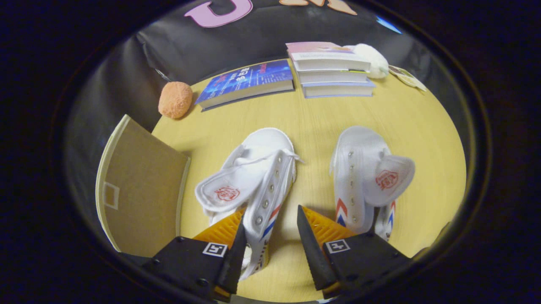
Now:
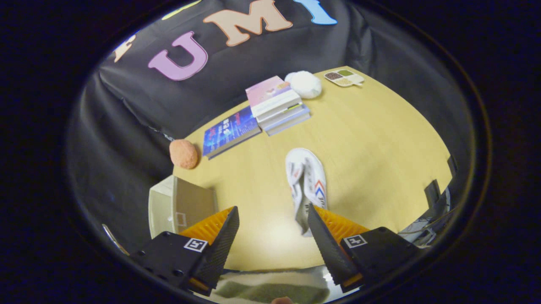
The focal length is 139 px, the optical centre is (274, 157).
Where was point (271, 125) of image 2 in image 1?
[315, 83]
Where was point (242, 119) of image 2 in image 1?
[270, 69]
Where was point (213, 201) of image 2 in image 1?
[182, 173]
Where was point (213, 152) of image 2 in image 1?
[211, 101]
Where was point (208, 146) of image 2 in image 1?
[207, 92]
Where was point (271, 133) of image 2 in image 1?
[309, 95]
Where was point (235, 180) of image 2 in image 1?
[224, 149]
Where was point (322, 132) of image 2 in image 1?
[385, 118]
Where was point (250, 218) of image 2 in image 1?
hidden
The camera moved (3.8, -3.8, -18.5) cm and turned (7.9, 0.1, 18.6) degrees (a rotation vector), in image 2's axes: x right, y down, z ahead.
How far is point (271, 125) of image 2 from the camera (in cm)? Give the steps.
Same point in image 1: (315, 83)
Lens distortion: too large to triangulate
Depth by eye ≈ 44.0 cm
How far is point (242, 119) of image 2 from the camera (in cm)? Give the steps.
Same point in image 1: (270, 69)
Lens distortion: too large to triangulate
Depth by eye ≈ 51.5 cm
